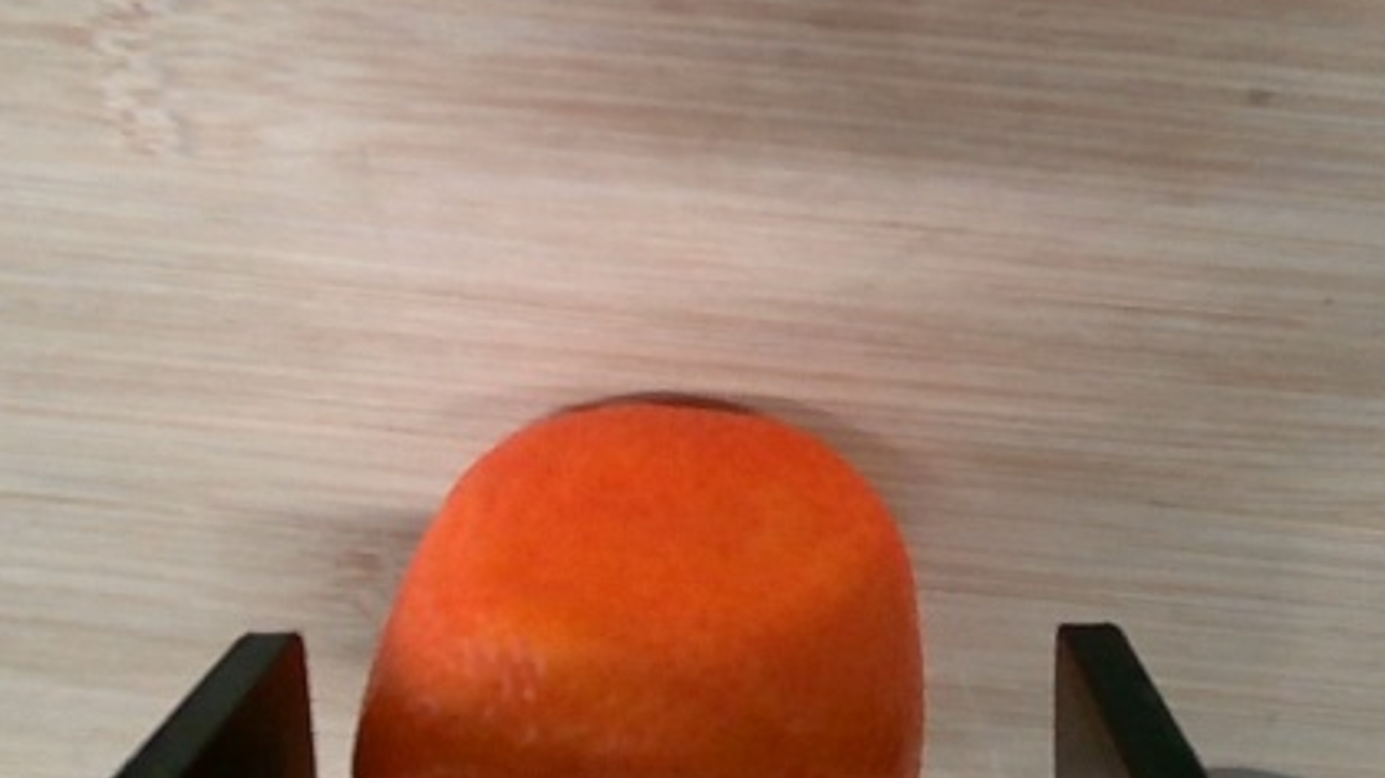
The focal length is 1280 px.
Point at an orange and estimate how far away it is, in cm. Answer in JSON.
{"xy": [638, 740], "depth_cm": 13.0}
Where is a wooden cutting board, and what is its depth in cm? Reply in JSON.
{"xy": [1327, 321], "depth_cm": 16.0}
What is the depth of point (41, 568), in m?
0.192
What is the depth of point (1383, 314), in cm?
15.9
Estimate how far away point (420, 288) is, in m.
0.167
